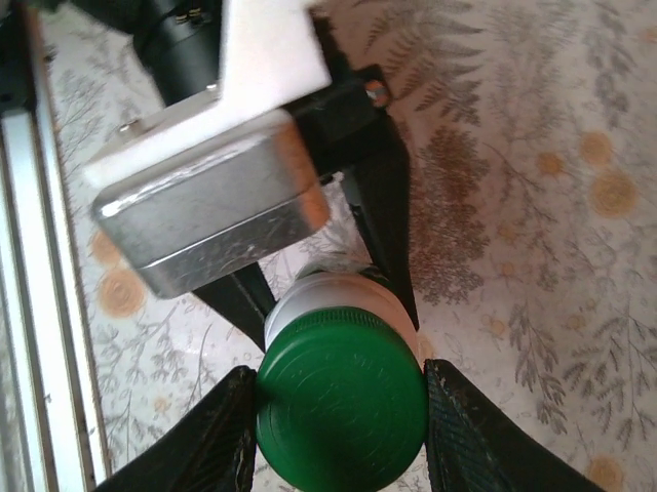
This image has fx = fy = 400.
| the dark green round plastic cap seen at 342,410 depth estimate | 9.0 cm |
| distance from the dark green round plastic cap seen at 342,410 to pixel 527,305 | 27.2 cm |
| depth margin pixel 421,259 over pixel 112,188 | 24.5 cm |
